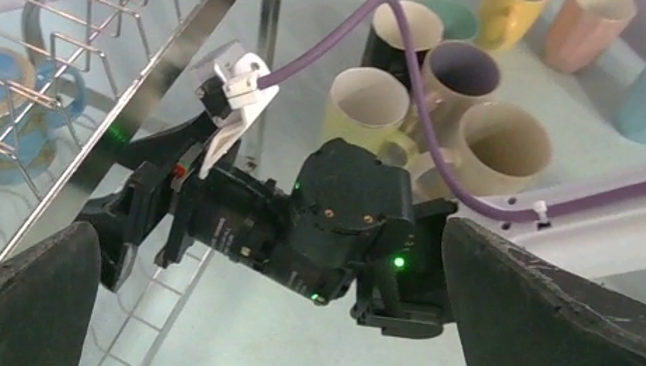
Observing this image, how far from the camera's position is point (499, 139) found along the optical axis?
642mm

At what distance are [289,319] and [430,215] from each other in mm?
254

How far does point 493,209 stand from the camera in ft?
1.269

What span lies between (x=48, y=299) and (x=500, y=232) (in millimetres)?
312

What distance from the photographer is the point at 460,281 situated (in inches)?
5.43

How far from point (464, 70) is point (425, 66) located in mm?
59

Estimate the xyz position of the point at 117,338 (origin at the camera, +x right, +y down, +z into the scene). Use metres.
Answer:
(-0.180, 0.135, 0.516)

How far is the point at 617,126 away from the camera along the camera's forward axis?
32.55 inches

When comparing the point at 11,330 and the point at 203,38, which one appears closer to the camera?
the point at 11,330

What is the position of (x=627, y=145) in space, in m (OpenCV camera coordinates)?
(0.395, -0.050, 0.815)

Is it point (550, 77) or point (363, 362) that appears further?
point (550, 77)

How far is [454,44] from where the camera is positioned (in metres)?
0.692

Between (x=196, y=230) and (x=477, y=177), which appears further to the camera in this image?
(x=477, y=177)

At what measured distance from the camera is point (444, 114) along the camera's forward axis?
0.667 meters

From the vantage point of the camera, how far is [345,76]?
2.115 feet

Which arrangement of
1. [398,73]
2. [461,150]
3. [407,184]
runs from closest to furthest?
[407,184] < [461,150] < [398,73]

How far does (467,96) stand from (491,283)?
55.5 cm

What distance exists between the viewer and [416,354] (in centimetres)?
61.2

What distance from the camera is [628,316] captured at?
89 mm

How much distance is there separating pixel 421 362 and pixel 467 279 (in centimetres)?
50.4

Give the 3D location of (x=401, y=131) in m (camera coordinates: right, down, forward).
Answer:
(0.083, -0.057, 0.659)

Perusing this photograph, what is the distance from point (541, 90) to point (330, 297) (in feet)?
1.874

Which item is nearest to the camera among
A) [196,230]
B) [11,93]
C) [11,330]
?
[11,330]
